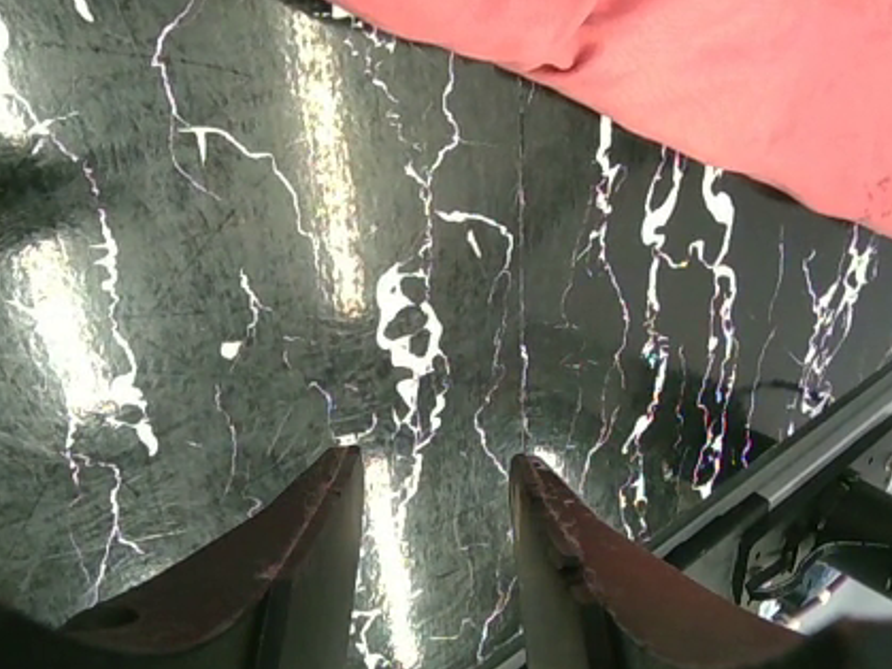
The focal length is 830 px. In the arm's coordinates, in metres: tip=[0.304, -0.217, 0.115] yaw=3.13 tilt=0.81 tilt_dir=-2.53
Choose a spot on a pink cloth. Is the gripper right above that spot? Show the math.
Pink cloth: pixel (790, 11)
Spot straight below the gripper: (186, 307)
Gap right in the picture ≈ 0.246 m
Gap up in the picture ≈ 0.071 m
Picture right, in the arm's axes = (cos(yaw), sin(yaw)) = (cos(3.13), sin(3.13)) = (-1.000, 0.012)
Picture up, in the arm's axes = (-sin(yaw), cos(yaw)) = (-0.012, -1.000)
Move = gap right × picture right + gap up × picture up = 0.246 × (-1.000, 0.012) + 0.071 × (-0.012, -1.000) = (-0.247, -0.068) m
Goal = tip + move = (0.304, -0.217) + (-0.247, -0.068) = (0.057, -0.285) m
Distance to move = √((-0.247)² + (-0.068)²) = 0.256 m
Lined up (within 0.02 m)? 0.256 ≥ 0.02, so no
